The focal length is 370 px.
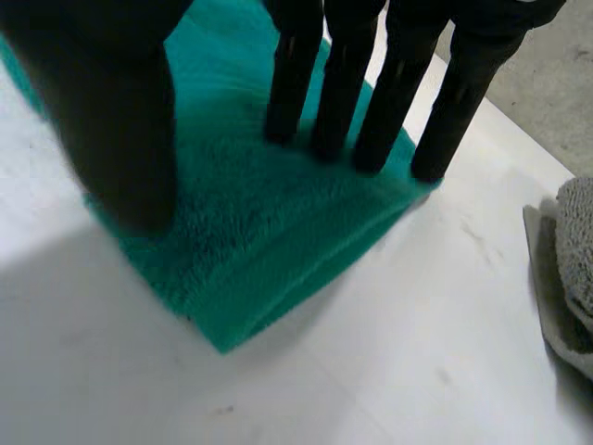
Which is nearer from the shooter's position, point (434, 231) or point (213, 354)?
point (213, 354)

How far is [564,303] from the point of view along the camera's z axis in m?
0.236

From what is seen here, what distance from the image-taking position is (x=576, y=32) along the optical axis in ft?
1.498

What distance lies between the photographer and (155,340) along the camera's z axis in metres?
0.105

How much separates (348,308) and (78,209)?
10.4cm

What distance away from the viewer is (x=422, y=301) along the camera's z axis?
172 millimetres

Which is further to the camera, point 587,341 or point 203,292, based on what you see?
point 587,341

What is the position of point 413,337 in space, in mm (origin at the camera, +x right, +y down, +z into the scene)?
(51, 50, 155)

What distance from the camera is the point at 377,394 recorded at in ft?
0.426

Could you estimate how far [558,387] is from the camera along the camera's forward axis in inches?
7.21

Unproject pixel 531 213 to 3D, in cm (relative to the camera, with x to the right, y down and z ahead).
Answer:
(20.5, -0.5, 31.2)

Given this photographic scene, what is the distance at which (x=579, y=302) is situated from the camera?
7.77 inches

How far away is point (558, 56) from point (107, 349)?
0.603m

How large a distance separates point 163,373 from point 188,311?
1.8 centimetres

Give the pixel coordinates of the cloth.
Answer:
(269, 231)

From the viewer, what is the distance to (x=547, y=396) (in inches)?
6.87

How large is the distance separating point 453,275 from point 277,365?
122 mm

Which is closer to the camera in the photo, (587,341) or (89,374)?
(89,374)
